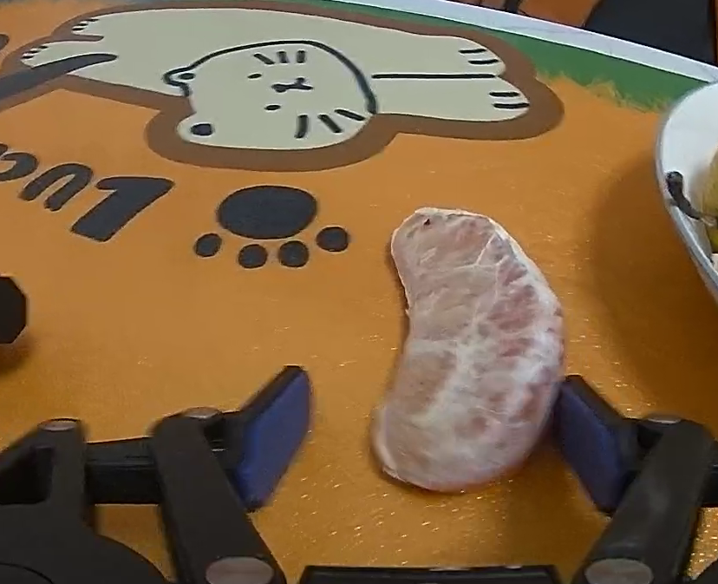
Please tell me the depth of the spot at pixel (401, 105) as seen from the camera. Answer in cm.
28.9 cm
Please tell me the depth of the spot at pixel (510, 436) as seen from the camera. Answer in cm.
13.0 cm
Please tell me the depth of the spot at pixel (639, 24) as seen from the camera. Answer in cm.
50.2 cm
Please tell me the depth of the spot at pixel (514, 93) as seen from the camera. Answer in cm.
29.5 cm
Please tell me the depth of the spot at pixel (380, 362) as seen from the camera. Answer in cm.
18.3 cm
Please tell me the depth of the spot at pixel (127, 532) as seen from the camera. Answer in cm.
13.3 cm
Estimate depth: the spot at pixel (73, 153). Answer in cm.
27.1 cm
